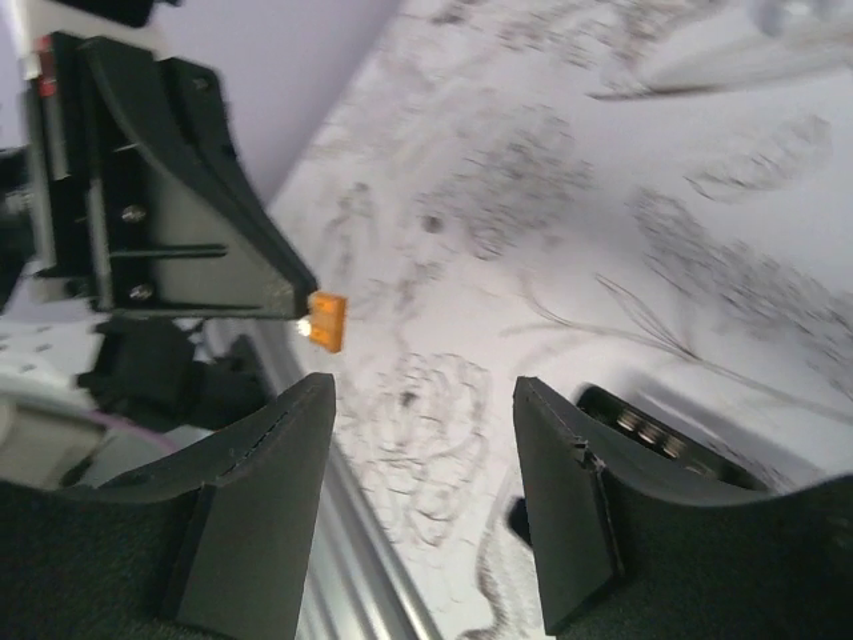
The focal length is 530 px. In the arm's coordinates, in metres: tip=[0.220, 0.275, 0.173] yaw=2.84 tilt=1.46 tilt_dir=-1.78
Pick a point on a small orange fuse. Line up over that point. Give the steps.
Small orange fuse: pixel (327, 307)
Where the gripper would land: (638, 494)
Offset right in the image: about -0.033 m
Offset up in the image: about 0.038 m
Image right, in the arm's axes = (cos(yaw), sin(yaw)) = (cos(2.84), sin(2.84)) = (-0.955, 0.297)
Image up, in the arm's axes = (-sin(yaw), cos(yaw)) = (-0.297, -0.955)
Move = offset right * image right + offset up * image up = -0.033 * (-0.955, 0.297) + 0.038 * (-0.297, -0.955) = (0.020, -0.046) m
New position = tip + move = (0.220, 0.275) + (0.020, -0.046) = (0.240, 0.229) m
Length of the move = sqrt(0.020^2 + (-0.046)^2) = 0.050 m
Lined up already (within 0.02 m)? 0.050 >= 0.02, so no
